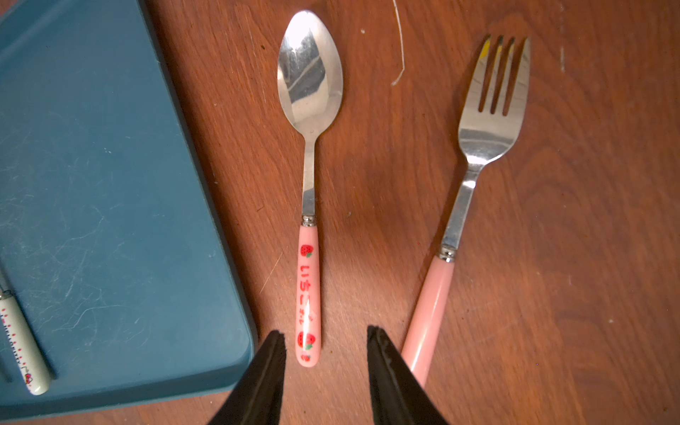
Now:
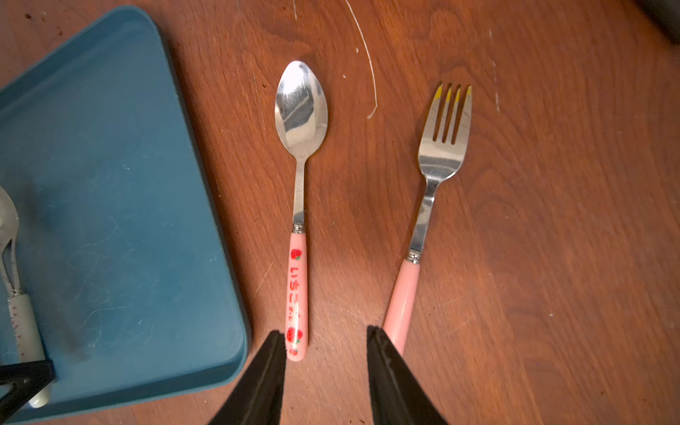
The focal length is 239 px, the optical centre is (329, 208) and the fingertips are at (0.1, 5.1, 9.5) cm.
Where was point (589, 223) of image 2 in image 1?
[671, 213]
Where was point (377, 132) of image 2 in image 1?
[404, 102]
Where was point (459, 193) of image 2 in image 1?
[504, 177]
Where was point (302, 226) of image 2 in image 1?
[313, 218]
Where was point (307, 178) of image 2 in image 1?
[318, 160]
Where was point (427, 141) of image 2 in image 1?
[471, 112]
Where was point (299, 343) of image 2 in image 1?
[312, 348]
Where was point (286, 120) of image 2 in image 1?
[291, 89]
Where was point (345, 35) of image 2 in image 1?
out of view
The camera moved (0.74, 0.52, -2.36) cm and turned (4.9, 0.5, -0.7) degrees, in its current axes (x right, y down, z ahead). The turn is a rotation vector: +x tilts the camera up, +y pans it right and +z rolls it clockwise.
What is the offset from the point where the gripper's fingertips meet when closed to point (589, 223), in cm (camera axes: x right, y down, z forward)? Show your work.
In image 1: (671, 213)
Lens distortion: small
Without the rotation = (671, 213) rotated by (-4.9, -0.5, 0.7) degrees = (667, 237)
Parallax in x = 667 - 589 = 78 px
Pixels from centre = 667 - 329 = 338 px
Depth = (focal length * move right - pixels from centre * move ahead) / parallax = (239 * 0.74 - 338 * (-2.36)) / 78 = (176.86 - (-797.68)) / 78 = 974.54 / 78 = 12.5 cm
Right of the camera = (x - centre x) * depth / focal length = (589 - 329) * 12.5 / 239 = 13.6 cm
Down from the camera = (y - centre y) * depth / focal length = (223 - 208) * 12.5 / 239 = 0.8 cm
Offset = (right, down, depth) - fingertips = (13.6, 0.8, 12.5) - (0.1, 5.1, 9.5) = (13.5, -4.3, 3.0) cm
Between the fingers? no
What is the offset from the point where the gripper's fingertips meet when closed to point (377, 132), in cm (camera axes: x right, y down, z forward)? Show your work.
In image 1: (404, 102)
Lens distortion: small
Without the rotation = (404, 102) rotated by (-4.9, -0.5, 0.7) degrees = (400, 127)
Parallax in x = 400 - 377 = 23 px
Pixels from centre = 400 - 329 = 71 px
Depth = (focal length * move right - pixels from centre * move ahead) / parallax = (239 * 0.74 - 71 * (-2.36)) / 23 = (176.86 - (-167.56)) / 23 = 344.42 / 23 = 15.0 cm
Right of the camera: about 3.1 cm
Down from the camera: about -4.5 cm
Offset = (right, down, depth) - fingertips = (3.1, -4.5, 15.0) - (0.1, 5.1, 9.5) = (3.0, -9.6, 5.5) cm
Between the fingers? no
